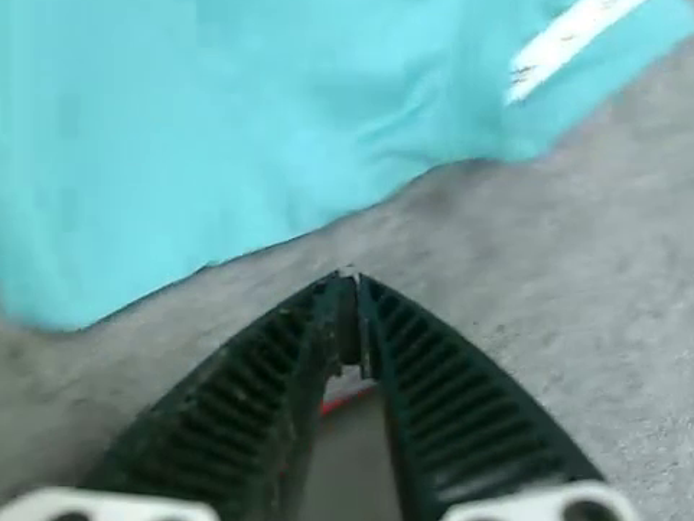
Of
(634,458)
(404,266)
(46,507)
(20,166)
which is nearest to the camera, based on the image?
(46,507)

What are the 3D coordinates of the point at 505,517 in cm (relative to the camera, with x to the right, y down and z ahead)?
(1.8, 2.9, 7.6)

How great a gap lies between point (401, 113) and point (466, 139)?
0.029m

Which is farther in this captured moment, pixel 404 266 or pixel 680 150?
pixel 680 150

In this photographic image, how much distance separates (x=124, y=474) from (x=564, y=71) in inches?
7.81

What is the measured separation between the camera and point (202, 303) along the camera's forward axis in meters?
0.212

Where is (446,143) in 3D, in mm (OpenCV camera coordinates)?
(35, -41, 226)

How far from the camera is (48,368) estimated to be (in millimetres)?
198

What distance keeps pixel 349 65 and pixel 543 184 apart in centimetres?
9.6

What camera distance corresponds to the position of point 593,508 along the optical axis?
0.077 meters

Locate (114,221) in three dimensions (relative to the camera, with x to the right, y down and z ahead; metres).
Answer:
(-0.067, -0.011, 0.191)

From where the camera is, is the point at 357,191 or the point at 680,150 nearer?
the point at 357,191

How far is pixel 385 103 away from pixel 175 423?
0.142 metres

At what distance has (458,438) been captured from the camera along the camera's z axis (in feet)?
0.304

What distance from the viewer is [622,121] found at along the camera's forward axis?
0.841 feet

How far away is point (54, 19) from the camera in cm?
16.6

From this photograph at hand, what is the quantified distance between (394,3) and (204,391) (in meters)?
0.144

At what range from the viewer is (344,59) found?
200 millimetres

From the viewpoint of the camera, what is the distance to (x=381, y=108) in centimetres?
21.1

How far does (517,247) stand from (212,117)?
131 mm

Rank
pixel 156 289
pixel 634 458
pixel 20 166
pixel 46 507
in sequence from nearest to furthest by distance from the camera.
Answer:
pixel 46 507
pixel 20 166
pixel 156 289
pixel 634 458

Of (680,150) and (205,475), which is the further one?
(680,150)

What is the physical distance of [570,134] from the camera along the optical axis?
0.247 meters
